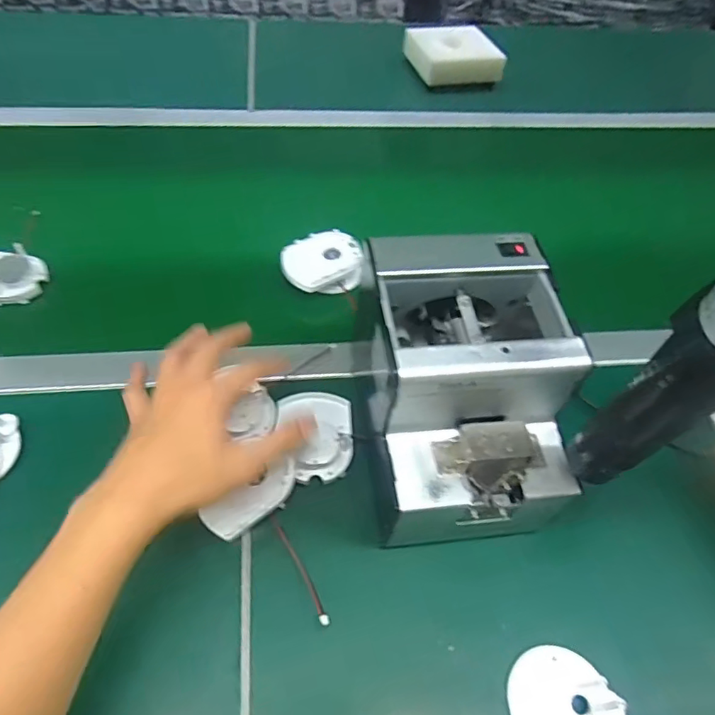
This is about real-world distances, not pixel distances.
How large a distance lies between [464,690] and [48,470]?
1.340 feet

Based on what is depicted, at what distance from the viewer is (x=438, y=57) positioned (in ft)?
2.734

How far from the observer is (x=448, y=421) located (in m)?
0.367

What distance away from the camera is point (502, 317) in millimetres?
406

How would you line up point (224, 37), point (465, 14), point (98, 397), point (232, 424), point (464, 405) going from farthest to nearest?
point (465, 14) → point (224, 37) → point (98, 397) → point (232, 424) → point (464, 405)

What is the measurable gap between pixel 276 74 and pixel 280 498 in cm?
80.0

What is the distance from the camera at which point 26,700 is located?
0.254m

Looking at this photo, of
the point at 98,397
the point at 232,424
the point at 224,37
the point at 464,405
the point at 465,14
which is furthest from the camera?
the point at 465,14

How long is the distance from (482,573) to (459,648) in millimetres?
73

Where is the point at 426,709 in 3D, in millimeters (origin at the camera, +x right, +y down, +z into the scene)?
(63, 322, 483)

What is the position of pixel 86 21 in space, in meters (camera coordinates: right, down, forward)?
(-0.444, -0.550, 0.879)

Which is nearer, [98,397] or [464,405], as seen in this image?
[464,405]

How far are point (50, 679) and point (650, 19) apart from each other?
8.507 feet

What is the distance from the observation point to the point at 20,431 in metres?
0.420

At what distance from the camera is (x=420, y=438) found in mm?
359

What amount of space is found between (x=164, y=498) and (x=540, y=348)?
9.55 inches

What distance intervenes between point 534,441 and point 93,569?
0.279m

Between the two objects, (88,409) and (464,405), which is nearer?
(464,405)

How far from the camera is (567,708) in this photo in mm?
341

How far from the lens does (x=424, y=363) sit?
314mm

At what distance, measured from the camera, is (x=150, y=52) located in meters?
0.941

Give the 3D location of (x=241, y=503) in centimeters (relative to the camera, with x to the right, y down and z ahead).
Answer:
(-8.6, 10.9, 39.3)

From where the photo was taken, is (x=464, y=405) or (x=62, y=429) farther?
(x=62, y=429)
